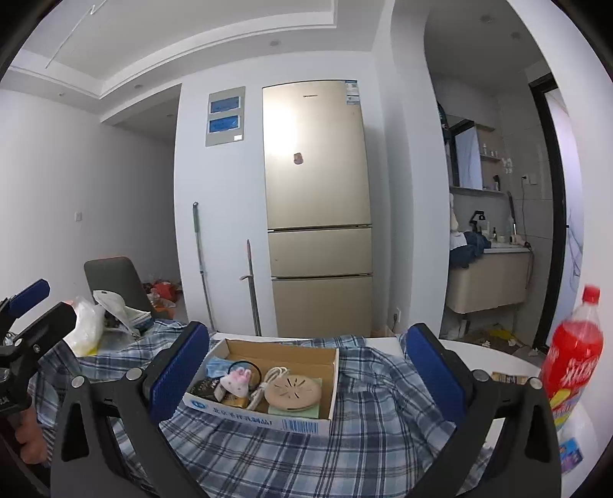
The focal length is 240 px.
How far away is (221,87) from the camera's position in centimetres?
153.9

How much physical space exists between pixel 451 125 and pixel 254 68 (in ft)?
5.62

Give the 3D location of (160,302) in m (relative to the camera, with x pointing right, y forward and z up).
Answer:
(-1.820, 2.518, -0.589)

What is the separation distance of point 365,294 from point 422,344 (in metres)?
1.16

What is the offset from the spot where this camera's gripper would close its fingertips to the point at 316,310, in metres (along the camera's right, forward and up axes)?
(0.057, 1.111, -0.256)

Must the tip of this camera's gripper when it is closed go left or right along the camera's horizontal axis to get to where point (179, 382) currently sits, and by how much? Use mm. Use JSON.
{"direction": "left", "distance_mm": 51}

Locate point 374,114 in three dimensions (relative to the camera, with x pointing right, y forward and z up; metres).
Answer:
(0.525, 1.522, 1.088)

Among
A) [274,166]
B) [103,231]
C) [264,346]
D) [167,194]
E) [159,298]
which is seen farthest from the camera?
[167,194]

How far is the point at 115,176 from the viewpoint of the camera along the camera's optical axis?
212.7cm

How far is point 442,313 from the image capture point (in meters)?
1.27

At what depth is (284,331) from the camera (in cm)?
127.8

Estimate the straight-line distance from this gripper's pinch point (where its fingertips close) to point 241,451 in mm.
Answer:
258

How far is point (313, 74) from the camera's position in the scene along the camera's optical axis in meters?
1.48

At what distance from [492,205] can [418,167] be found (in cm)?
102.0

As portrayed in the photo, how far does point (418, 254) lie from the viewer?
1229 millimetres

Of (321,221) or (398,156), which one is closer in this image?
(321,221)

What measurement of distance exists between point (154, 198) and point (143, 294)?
2.61 meters

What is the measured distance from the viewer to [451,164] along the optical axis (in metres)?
1.52

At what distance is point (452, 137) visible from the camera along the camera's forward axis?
1.51 meters

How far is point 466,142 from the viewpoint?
1496mm

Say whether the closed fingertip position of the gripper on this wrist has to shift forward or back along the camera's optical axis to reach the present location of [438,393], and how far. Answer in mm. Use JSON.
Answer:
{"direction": "back", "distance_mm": 59}

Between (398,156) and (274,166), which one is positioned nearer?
(274,166)

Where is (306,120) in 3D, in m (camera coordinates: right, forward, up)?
(0.003, 1.078, 0.703)

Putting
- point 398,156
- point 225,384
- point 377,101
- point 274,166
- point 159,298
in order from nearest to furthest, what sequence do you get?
point 225,384
point 274,166
point 398,156
point 377,101
point 159,298

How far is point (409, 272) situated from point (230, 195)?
1.37 metres

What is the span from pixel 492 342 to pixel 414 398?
1912 millimetres

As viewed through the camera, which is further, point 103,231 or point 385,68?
point 103,231
